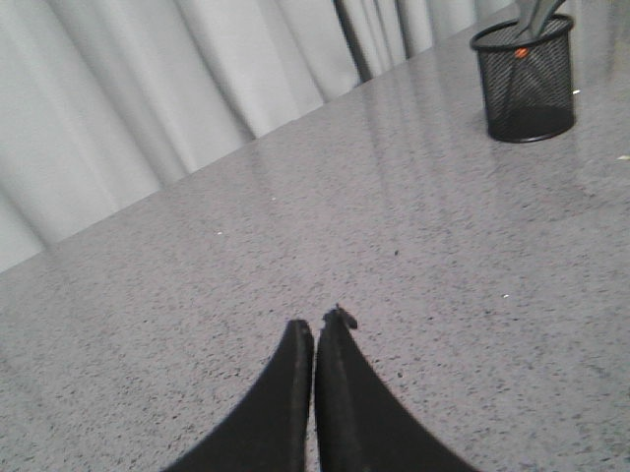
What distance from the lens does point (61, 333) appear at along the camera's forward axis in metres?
0.423

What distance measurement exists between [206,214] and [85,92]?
0.640 feet

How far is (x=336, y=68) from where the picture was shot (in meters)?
0.780

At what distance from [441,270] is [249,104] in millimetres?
428

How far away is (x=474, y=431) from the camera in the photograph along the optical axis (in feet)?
0.770

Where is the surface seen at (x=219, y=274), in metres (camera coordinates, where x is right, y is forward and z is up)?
(-0.085, 0.426, -0.051)

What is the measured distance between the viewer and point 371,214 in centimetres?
43.4

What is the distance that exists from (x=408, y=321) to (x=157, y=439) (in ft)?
0.549

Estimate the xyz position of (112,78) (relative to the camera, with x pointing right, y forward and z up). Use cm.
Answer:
(-24.2, 58.4, 16.5)

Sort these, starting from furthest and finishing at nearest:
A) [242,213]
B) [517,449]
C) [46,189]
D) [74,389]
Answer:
1. [46,189]
2. [242,213]
3. [74,389]
4. [517,449]

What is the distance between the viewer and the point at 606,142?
0.419 meters

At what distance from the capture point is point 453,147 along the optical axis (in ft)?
1.637

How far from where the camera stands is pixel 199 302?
39.9 cm

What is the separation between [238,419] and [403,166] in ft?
1.452

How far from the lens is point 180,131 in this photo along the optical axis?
24.66 inches

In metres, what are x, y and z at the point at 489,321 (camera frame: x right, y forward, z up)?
(0.104, 0.291, -0.062)

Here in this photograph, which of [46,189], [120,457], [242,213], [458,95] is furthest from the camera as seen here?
[458,95]

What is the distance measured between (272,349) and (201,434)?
0.220 ft

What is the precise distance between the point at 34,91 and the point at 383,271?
1.388 ft

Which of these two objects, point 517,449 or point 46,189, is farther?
point 46,189

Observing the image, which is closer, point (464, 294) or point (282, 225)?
point (464, 294)

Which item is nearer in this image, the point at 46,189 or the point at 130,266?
the point at 130,266

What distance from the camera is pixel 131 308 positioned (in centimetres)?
42.3
